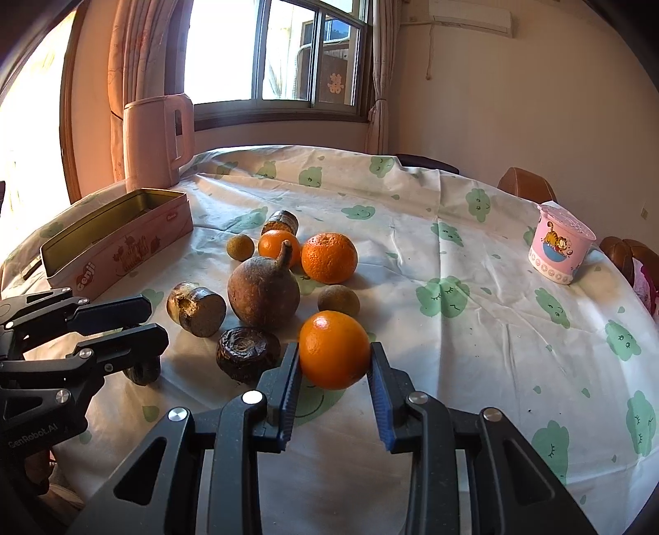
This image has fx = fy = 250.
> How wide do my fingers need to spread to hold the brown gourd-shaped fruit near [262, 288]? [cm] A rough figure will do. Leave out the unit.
4
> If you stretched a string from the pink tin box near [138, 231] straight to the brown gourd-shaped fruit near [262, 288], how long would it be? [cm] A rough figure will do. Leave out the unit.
18
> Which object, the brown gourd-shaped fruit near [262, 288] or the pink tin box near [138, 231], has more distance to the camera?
pink tin box
